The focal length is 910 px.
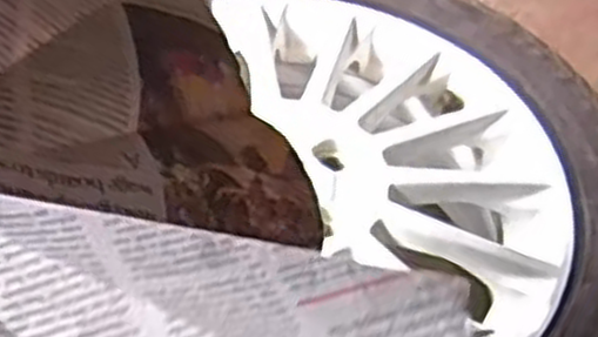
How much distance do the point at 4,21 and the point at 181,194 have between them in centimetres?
9.7

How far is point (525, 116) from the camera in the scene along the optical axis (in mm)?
771

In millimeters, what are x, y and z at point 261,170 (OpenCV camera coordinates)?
(-17, 1, 417)

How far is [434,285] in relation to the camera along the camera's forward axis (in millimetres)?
351

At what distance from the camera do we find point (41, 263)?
271 mm

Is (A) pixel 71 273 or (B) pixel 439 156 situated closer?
(A) pixel 71 273

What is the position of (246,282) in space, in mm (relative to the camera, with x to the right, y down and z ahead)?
(-18, 39, 309)

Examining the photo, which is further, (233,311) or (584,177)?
(584,177)

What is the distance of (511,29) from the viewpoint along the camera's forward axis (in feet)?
2.713

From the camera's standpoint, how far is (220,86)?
442 millimetres

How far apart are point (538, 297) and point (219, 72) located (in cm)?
32.1

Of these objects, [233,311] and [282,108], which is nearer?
[233,311]

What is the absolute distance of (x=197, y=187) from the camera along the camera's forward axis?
0.382 meters

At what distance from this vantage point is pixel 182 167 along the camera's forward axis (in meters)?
0.381

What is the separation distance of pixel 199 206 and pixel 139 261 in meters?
0.087

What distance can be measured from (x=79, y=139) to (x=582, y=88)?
54.3 cm

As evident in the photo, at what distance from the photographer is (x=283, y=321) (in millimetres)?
304

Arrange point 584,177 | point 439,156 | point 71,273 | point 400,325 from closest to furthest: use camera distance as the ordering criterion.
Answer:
point 71,273 < point 400,325 < point 584,177 < point 439,156

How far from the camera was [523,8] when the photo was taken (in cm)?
120.7

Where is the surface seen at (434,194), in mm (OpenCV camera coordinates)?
(106, 20, 720)

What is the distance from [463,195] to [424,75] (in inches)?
5.34

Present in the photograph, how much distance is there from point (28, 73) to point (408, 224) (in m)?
0.397

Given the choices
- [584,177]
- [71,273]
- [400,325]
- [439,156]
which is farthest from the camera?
[439,156]
